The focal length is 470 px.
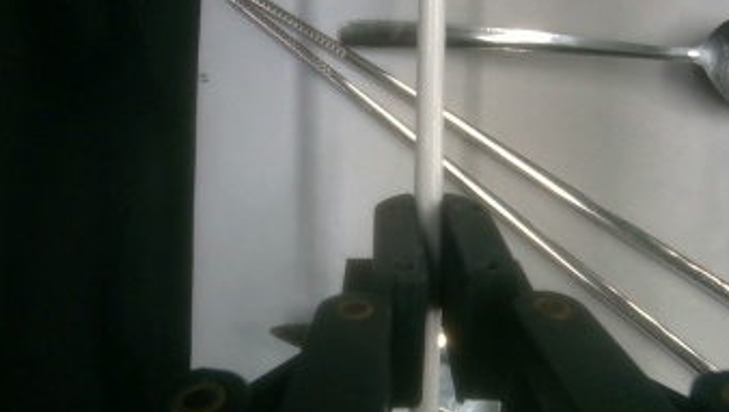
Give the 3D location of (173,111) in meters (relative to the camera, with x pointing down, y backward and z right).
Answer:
(-0.031, -0.156, -0.063)

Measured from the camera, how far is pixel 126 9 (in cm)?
15.6

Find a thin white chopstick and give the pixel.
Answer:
(430,72)

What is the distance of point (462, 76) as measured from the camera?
0.556 feet

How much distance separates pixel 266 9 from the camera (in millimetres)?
158

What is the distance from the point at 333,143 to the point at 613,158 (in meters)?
0.110

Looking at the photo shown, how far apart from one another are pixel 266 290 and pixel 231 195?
0.034 meters

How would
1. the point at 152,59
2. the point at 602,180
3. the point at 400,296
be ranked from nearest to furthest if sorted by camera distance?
the point at 400,296, the point at 152,59, the point at 602,180

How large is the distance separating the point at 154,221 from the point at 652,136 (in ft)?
0.623

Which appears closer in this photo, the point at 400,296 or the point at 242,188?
the point at 400,296

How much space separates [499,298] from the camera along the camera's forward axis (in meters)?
0.072

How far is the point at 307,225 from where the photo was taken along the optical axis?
0.528 feet

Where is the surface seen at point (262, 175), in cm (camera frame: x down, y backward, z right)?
(-1.0, -15.8, -3.4)

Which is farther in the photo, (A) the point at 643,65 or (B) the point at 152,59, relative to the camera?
(A) the point at 643,65

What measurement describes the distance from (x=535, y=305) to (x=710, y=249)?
16.5 centimetres

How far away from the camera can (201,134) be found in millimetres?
155

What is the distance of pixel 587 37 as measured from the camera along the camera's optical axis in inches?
6.93

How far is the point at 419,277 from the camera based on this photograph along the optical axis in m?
0.074
